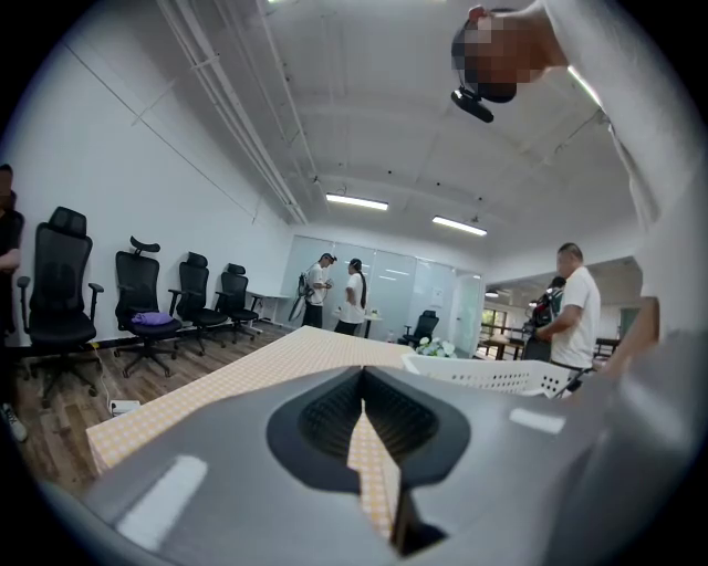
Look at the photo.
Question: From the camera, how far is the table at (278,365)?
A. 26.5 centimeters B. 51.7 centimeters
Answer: B.

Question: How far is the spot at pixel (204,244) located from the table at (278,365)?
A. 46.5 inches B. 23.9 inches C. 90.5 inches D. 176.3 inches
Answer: C.

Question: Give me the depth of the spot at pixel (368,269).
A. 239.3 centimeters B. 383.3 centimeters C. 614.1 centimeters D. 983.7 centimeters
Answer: B.

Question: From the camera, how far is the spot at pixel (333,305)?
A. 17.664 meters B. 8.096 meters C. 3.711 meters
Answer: C.

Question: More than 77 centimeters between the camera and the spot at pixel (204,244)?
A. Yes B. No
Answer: A.

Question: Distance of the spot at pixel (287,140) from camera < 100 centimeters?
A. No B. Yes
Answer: A.

